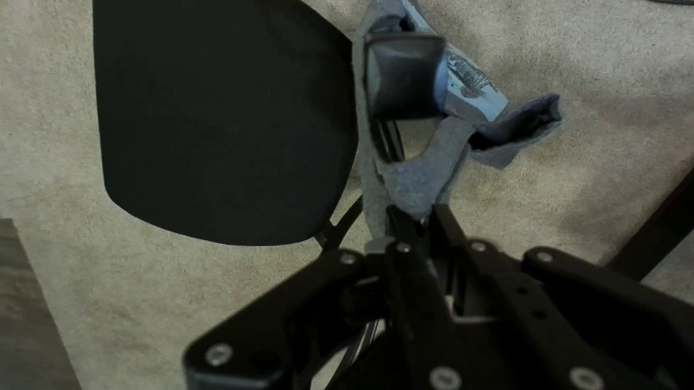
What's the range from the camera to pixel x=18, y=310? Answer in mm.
approximately 1769 millimetres
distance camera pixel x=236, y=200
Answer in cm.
approximately 66.3 centimetres
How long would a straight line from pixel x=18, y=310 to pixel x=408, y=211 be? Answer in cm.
approximately 225.7 centimetres
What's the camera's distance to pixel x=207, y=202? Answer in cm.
approximately 67.8 centimetres
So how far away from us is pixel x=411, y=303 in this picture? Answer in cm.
approximately 9.3 centimetres
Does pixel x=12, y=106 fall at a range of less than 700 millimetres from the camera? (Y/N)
N
